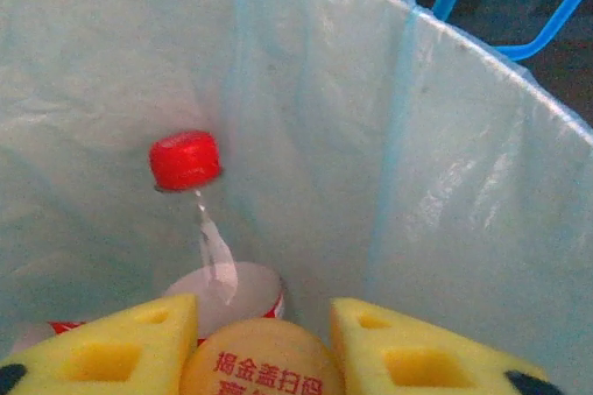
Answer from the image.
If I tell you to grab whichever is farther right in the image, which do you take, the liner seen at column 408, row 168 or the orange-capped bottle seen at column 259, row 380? the liner
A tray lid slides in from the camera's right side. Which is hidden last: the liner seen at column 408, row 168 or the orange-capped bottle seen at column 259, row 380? the orange-capped bottle
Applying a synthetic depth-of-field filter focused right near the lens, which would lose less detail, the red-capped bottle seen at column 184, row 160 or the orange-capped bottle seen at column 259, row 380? the orange-capped bottle
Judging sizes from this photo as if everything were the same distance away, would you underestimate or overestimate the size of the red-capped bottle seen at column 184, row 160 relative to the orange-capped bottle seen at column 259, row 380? underestimate
